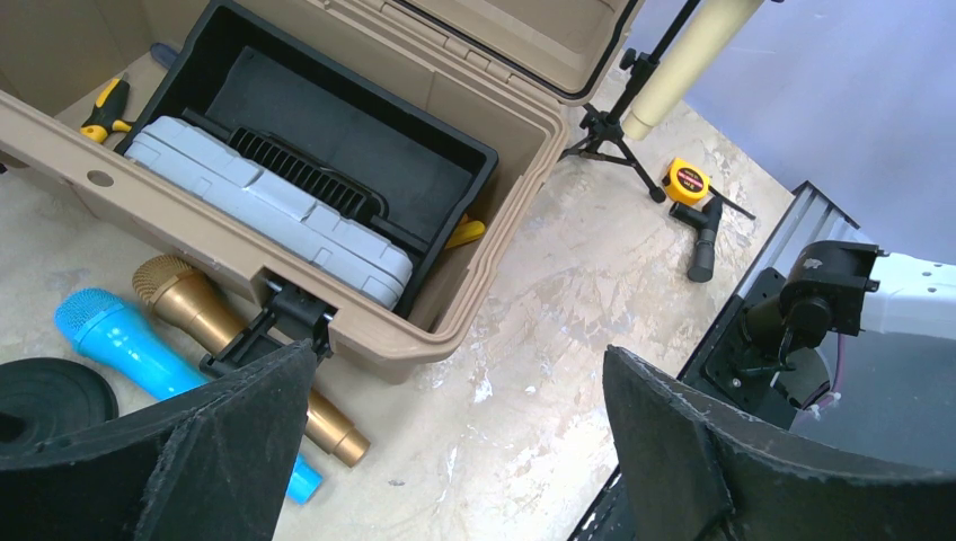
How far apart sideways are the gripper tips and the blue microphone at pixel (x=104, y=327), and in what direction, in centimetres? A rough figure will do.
Left: 27 centimetres.

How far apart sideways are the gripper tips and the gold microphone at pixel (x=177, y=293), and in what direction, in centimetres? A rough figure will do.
Left: 24 centimetres.

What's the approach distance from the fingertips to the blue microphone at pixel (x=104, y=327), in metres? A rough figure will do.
About 0.13 metres.

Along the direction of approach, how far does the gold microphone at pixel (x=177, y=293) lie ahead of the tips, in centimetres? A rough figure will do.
About 16 centimetres.

